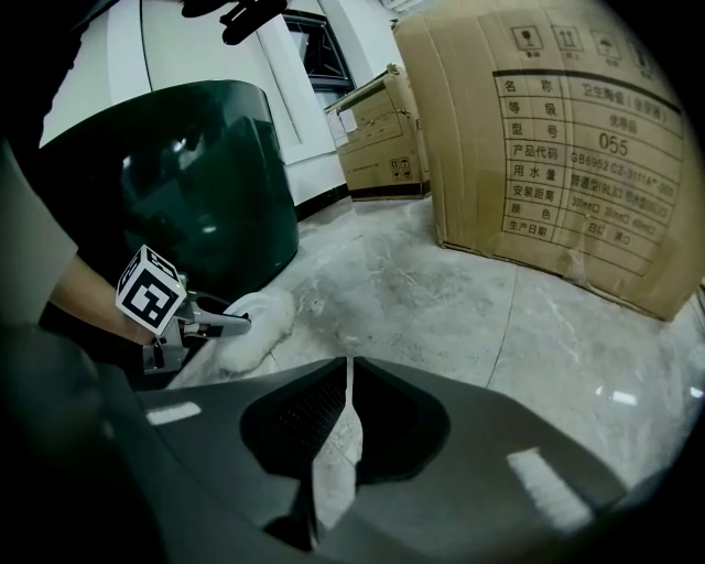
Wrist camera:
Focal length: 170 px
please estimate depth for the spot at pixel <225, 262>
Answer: Around 341 mm
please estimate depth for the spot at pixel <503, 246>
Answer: Around 228 mm
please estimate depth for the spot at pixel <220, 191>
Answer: Around 287 mm
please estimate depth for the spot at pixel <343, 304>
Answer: Around 298 mm
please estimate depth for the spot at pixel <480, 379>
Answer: Around 138 mm
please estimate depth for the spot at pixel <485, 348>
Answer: Around 160 mm
